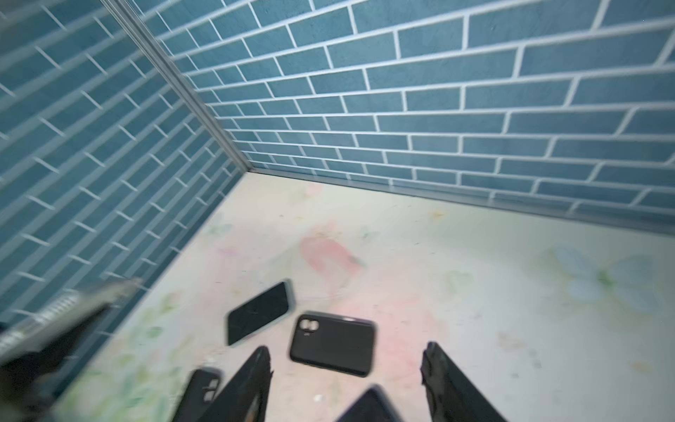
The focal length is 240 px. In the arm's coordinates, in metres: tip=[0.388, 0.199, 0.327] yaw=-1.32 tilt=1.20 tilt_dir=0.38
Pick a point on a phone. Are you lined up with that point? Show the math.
Phone: at (334, 340)
Going straight down, the gripper lands at: (417, 413)
Gap right in the picture ≈ -0.120 m
Gap up in the picture ≈ 0.099 m
Picture right, in the arm's axes = (cos(yaw), sin(yaw)) = (cos(-1.32), sin(-1.32)) = (0.248, -0.969)
Picture up, in the arm's axes = (-sin(yaw), cos(yaw)) = (0.969, 0.248)
Move = gap right × picture right + gap up × picture up = -0.120 × (0.248, -0.969) + 0.099 × (0.969, 0.248) = (0.066, 0.141) m
Target = tip + move = (0.388, 0.199) + (0.066, 0.141) = (0.454, 0.340) m
Length of the move = √(0.066² + 0.141²) = 0.156 m
Lined up (within 0.02 m)? 0.156 ≥ 0.02, so no
